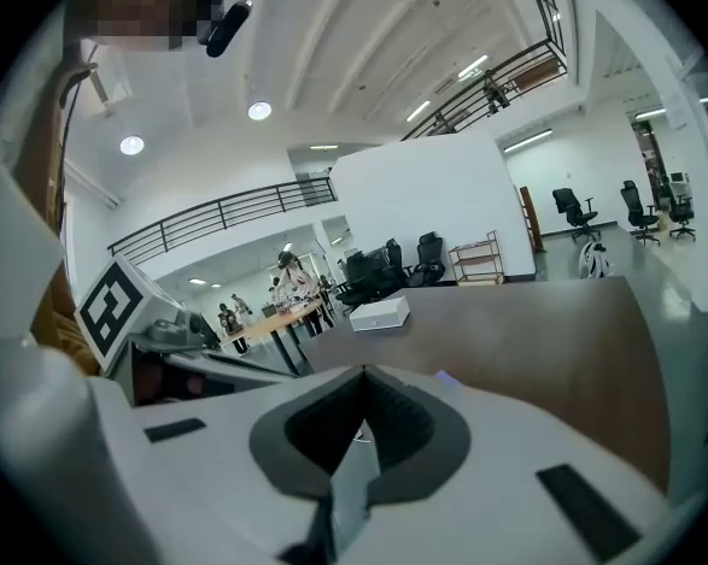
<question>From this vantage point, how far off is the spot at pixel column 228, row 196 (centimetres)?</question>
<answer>379.1</answer>
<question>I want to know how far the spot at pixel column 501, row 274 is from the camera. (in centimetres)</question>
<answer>217.0</answer>
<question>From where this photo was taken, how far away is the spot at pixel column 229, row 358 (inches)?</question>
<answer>6.0</answer>
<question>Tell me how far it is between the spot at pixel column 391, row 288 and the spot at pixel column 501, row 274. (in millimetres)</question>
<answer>1820</answer>
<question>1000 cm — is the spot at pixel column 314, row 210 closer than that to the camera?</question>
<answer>yes</answer>
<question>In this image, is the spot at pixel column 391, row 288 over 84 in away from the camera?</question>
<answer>yes</answer>
